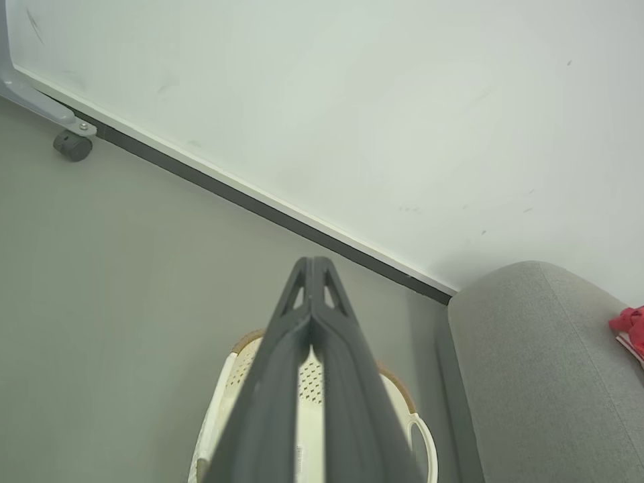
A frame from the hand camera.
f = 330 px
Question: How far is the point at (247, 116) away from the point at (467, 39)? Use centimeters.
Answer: 41.0 cm

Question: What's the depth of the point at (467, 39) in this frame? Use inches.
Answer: 21.4 in

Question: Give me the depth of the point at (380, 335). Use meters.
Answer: 0.749 m

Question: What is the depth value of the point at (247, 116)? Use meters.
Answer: 0.655 m

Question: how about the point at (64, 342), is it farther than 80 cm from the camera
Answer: no

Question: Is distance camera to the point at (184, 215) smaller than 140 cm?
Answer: yes

